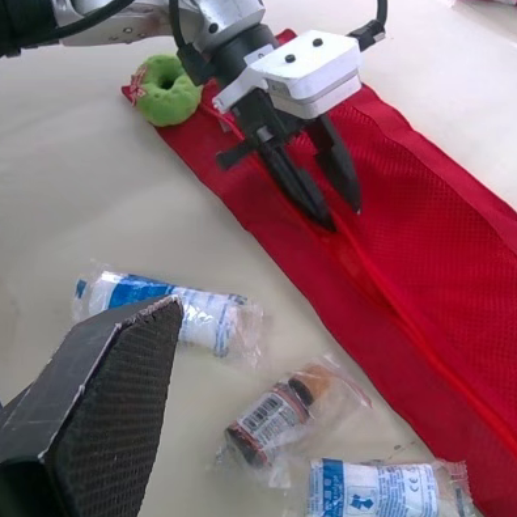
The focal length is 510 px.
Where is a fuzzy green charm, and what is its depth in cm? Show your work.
Position in the image: (164, 94)
Endpoints: (142, 65), (186, 119)
Size in pixels = sqrt((186 - 142)^2 + (119 - 65)^2) = 70 px
Actual size: about 5.7 cm
Depth = focal length * actual size / size in pixels = 510 * 5.7 / 70 = 41.5 cm
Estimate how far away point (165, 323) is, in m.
0.10
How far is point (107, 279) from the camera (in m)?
0.31
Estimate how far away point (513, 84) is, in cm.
51.6
